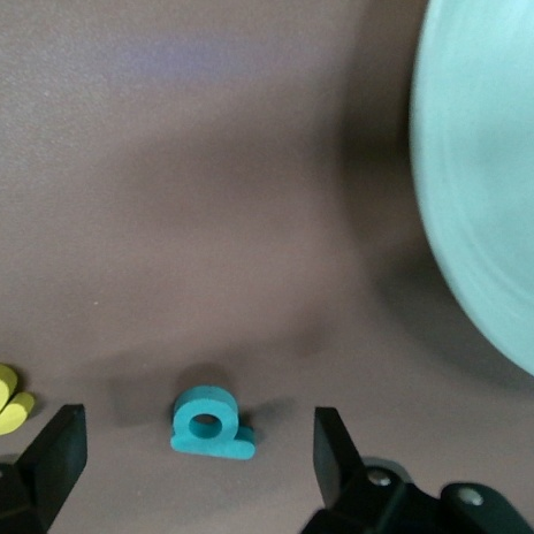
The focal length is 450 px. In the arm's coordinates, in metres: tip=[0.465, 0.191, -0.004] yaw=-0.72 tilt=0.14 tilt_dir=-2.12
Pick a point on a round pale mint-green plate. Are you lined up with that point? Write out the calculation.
Round pale mint-green plate: at (504, 91)
Spot straight below the gripper: (203, 421)
Gap right in the image ~ 0.095 m
Gap up in the image ~ 0.114 m
Image right, in the arm's axes = (cos(yaw), sin(yaw)) = (cos(-0.72), sin(-0.72)) = (0.752, -0.659)
Image up, in the arm's axes = (-sin(yaw), cos(yaw)) = (0.659, 0.752)
Move = gap right * image right + gap up * image up = 0.095 * (0.752, -0.659) + 0.114 * (0.659, 0.752) = (0.147, 0.023) m
Target = tip + move = (0.465, 0.191) + (0.147, 0.023) = (0.612, 0.214) m
Distance to move = sqrt(0.147**2 + 0.023**2) = 0.149 m
Lined up (within 0.02 m)? 0.149 >= 0.02, so no
